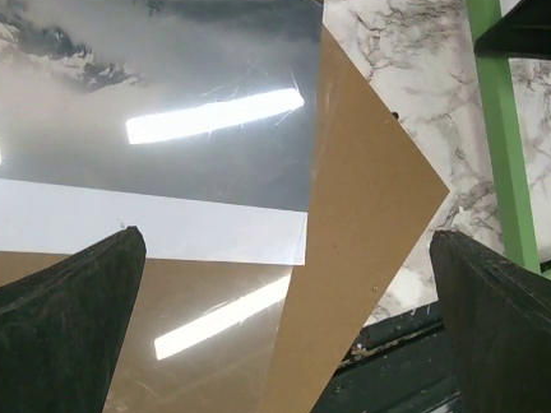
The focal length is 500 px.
The camera is separated from point (x=177, y=149) by 12.5 inches.
From the viewpoint of this photo, point (x=117, y=59) is 11.8 inches away.
The estimated depth of point (x=314, y=28) from the camera is 14.5 inches.
The distance between the lens and point (x=250, y=116) is 13.4 inches.
